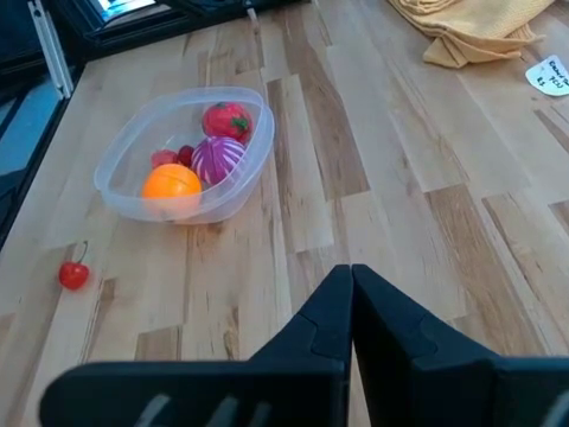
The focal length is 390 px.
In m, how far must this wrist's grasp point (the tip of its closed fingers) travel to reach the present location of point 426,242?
0.222

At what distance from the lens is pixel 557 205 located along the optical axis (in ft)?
0.967

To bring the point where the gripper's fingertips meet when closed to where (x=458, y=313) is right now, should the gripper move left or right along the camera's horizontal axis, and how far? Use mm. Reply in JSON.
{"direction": "right", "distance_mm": 105}

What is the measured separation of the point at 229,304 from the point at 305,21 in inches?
17.91

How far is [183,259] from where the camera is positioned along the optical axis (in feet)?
1.197

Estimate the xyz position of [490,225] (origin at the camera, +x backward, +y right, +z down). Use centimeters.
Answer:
(-30.1, 16.8, 1.0)

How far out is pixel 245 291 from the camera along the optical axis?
32.7cm

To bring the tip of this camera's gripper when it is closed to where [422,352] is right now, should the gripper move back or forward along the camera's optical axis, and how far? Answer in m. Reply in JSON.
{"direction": "back", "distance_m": 0.049}

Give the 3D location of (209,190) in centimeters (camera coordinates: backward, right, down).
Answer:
(-34.6, -6.5, -2.0)

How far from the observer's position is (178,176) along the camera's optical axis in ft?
1.205

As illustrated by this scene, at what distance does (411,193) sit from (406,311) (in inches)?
11.21

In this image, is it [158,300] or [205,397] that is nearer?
[205,397]

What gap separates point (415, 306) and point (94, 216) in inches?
16.70

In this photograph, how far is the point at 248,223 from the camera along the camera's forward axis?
370 millimetres

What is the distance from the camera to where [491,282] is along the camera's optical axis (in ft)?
0.899

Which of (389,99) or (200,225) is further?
(389,99)

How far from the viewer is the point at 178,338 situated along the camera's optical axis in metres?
0.317

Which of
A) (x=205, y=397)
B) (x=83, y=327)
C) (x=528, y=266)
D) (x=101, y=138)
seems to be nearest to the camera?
(x=205, y=397)

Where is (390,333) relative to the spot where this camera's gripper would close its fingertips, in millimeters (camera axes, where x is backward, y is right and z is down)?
(42, -2, 2)

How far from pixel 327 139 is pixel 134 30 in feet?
1.619

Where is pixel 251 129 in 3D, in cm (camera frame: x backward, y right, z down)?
(-40.5, -3.3, -8.7)

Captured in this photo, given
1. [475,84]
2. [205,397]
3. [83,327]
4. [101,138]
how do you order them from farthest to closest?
[101,138], [475,84], [83,327], [205,397]

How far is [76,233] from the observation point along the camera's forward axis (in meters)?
0.424

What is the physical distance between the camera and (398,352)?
0.061 m

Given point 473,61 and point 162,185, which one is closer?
point 162,185

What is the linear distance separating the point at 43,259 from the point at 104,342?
0.456 feet

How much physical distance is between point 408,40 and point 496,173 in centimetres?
24.6
